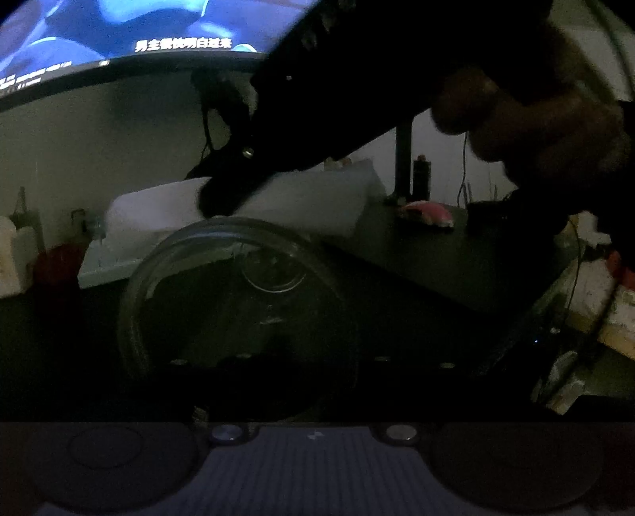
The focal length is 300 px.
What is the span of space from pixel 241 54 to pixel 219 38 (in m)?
0.044

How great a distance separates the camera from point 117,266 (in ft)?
0.951

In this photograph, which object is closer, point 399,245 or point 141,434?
point 141,434

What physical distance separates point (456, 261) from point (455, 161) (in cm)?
83.0

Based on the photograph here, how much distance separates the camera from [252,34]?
0.338 metres

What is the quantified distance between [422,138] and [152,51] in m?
0.871

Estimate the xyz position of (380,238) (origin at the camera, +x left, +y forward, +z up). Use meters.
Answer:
(-0.087, 0.436, 0.054)

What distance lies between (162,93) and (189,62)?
256mm

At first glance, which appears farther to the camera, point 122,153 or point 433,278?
point 122,153

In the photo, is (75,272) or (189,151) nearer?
(75,272)

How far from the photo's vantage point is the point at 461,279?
0.308 m

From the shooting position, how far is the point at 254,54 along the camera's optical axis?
352mm

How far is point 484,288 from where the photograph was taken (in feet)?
0.939

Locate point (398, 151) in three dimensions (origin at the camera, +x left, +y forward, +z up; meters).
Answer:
(-0.198, 0.717, 0.321)

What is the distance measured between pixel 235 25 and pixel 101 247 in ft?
1.227

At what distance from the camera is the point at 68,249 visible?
1.036 ft

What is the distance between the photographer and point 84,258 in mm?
295

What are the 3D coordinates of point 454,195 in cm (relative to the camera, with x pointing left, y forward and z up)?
(-50.8, 104.4, 30.8)

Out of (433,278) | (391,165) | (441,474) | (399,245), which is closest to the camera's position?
(441,474)

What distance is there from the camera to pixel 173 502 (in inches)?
1.38

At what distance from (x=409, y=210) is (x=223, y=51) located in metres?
0.412

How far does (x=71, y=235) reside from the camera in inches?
18.06

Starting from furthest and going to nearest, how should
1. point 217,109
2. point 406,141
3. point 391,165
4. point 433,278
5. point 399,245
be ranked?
point 391,165 → point 406,141 → point 217,109 → point 399,245 → point 433,278
